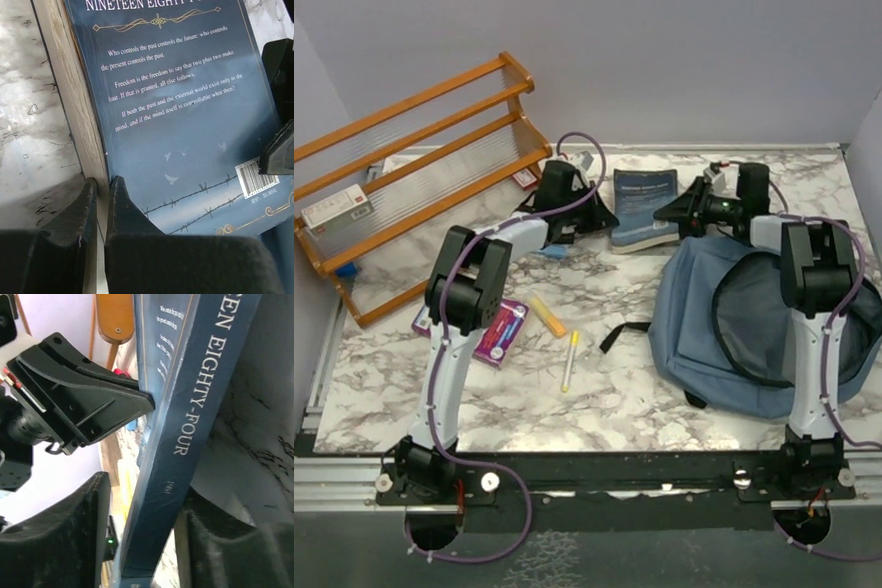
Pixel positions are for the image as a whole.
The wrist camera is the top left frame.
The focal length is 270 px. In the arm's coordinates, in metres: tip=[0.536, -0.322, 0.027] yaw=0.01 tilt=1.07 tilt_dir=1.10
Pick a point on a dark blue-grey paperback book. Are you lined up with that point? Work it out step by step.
Dark blue-grey paperback book: pixel (174, 110)
Spot straight below the gripper: (90, 181)
Offset right in the picture ~ 0.031 m
Offset up in the picture ~ 0.041 m
Picture right, in the arm's axes = (cos(yaw), sin(yaw)) = (cos(0.01), sin(0.01)) = (1.000, 0.010)
Picture up, in the arm's axes = (-sin(yaw), cos(yaw)) = (-0.010, 1.000)
Move = offset right * picture right + offset up * picture up = 0.031 * (1.000, 0.010) + 0.041 * (-0.010, 1.000) = (0.031, 0.041) m
Goal = tip + move = (0.536, -0.322) + (0.031, 0.041) = (0.567, -0.281) m
Length of the move = sqrt(0.031**2 + 0.041**2) = 0.051 m
Lined up (within 0.02 m)? 0.051 >= 0.02, so no
